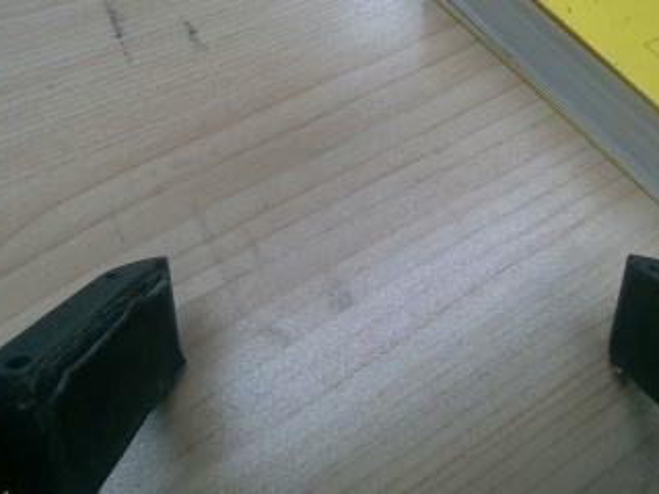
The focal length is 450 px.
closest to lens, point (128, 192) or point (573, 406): point (573, 406)
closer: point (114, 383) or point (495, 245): point (114, 383)
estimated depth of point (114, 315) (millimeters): 68
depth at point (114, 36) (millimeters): 146
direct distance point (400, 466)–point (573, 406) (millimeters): 38
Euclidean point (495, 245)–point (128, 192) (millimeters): 94
